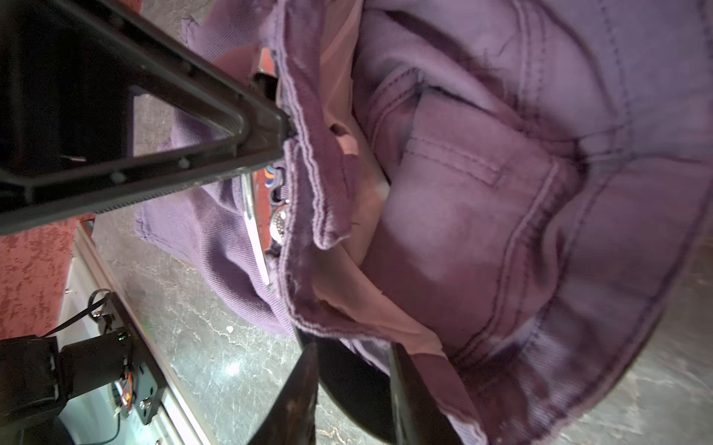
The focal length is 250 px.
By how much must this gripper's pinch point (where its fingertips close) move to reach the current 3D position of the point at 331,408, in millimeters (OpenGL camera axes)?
(-17, -97, -114)

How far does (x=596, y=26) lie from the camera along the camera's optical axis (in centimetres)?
10.5

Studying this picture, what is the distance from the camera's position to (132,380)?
1.175ft

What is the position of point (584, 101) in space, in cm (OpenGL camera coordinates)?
(10.4, 4.9, -11.2)

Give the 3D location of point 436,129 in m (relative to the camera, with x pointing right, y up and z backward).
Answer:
(0.043, 0.043, -0.126)

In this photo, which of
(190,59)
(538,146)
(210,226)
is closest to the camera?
(190,59)

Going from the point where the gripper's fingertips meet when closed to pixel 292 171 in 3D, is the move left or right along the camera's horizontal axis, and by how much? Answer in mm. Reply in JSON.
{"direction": "left", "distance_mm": 22}

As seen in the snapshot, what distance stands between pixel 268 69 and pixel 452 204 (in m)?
0.098

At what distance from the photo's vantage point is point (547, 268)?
117 mm

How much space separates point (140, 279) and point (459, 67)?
48.9 centimetres

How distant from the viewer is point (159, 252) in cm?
35.9

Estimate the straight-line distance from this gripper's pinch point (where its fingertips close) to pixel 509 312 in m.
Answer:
0.079

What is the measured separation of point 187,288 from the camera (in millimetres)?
323

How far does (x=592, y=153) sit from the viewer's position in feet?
0.379

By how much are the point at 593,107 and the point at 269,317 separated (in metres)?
0.224

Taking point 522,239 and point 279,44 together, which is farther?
point 522,239

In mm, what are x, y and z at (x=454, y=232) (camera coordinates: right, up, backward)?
(51, -6, -125)

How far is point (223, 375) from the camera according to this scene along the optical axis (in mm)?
281

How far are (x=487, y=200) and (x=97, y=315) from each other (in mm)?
604

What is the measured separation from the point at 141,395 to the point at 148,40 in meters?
0.460

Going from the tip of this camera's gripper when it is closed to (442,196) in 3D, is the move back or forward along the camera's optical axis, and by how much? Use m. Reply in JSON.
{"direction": "forward", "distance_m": 0.031}

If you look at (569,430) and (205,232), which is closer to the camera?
(569,430)

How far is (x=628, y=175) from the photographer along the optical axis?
0.351ft

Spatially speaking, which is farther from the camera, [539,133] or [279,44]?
[539,133]

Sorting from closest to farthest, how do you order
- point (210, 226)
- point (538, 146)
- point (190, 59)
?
point (190, 59) → point (538, 146) → point (210, 226)

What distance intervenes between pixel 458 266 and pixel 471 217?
23 millimetres

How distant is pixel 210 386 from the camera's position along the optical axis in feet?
0.959
